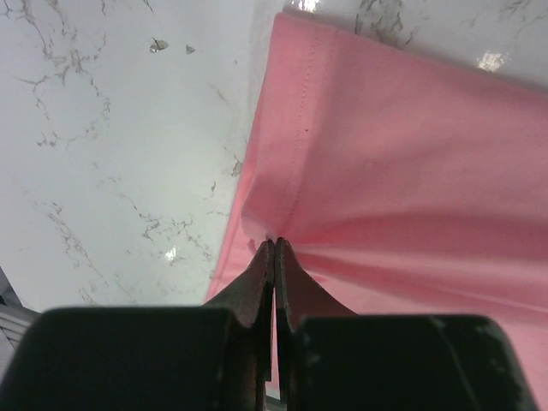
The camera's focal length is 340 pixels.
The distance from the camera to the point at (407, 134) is 14.1 cm.
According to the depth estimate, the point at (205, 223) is 21.1 cm from the camera.
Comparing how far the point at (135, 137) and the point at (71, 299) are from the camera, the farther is the point at (71, 299).
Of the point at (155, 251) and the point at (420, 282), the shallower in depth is the point at (420, 282).
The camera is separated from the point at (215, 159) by 17.8 cm.
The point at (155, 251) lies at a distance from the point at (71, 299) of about 15.3 cm.
